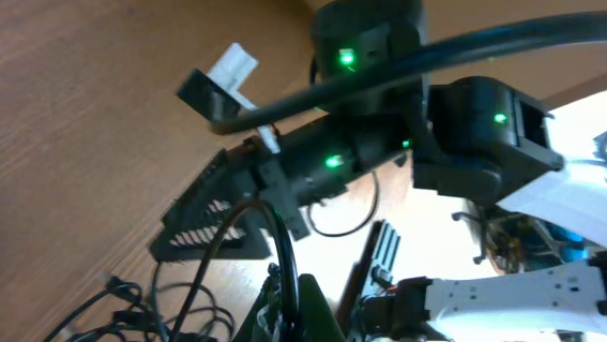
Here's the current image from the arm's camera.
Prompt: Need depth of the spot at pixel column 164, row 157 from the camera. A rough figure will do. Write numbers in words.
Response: Nineteen inches.

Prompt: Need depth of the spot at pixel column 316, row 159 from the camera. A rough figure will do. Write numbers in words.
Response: Ten inches.

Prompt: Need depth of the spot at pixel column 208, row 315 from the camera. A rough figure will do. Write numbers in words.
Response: Eighteen inches.

